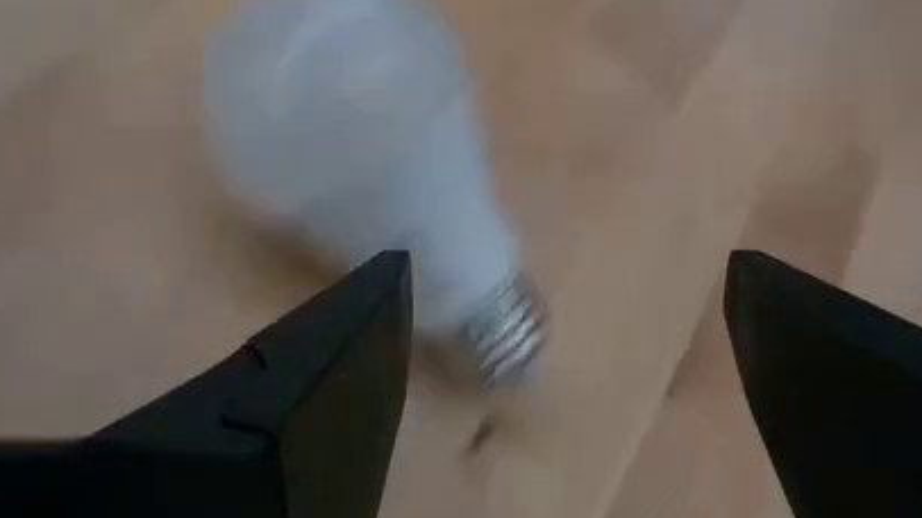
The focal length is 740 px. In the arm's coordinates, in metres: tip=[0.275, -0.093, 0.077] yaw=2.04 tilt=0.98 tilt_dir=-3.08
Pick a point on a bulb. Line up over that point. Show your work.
Bulb: pixel (362, 191)
Going straight down, the gripper lands at: (363, 389)
Gap right in the image ≈ -0.015 m
Gap up in the image ≈ 0.036 m
Image right, in the arm's axes = (cos(yaw), sin(yaw)) = (cos(2.04), sin(2.04)) = (-0.452, 0.892)
Image up, in the arm's axes = (-sin(yaw), cos(yaw)) = (-0.892, -0.452)
Move = gap right × image right + gap up × image up = -0.015 × (-0.452, 0.892) + 0.036 × (-0.892, -0.452) = (-0.025, -0.030) m
New position = tip + move = (0.275, -0.093) + (-0.025, -0.030) = (0.250, -0.123) m
Length of the move = √((-0.025)² + (-0.030)²) = 0.039 m
Already lined up (within 0.02 m)? 0.039 ≥ 0.02, so no
